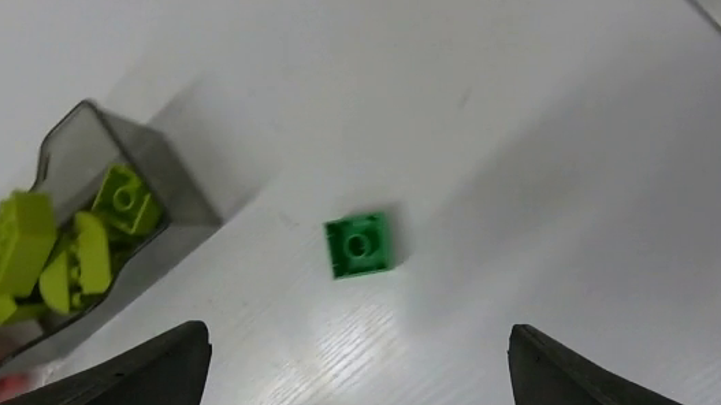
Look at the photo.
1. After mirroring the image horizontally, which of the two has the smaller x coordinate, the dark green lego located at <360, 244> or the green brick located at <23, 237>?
the dark green lego
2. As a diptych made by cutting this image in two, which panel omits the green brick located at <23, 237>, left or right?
right
